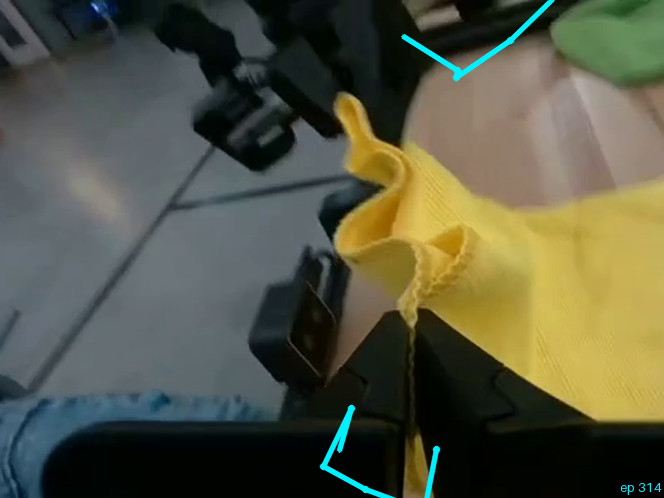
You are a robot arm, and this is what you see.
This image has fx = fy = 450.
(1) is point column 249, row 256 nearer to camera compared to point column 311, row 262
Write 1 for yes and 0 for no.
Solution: 0
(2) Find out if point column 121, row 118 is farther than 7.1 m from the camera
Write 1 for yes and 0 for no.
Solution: 0
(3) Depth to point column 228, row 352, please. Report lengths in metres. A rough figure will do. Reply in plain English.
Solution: Depth: 1.49 m.
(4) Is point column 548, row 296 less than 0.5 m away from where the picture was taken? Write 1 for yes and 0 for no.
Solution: 1
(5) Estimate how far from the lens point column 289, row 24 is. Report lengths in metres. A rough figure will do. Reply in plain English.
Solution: I'd estimate 0.24 m.
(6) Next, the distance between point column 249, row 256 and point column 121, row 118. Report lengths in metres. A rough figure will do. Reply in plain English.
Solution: It comes to 2.60 m.
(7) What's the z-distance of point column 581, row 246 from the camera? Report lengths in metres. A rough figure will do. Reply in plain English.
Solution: That's 0.26 m.
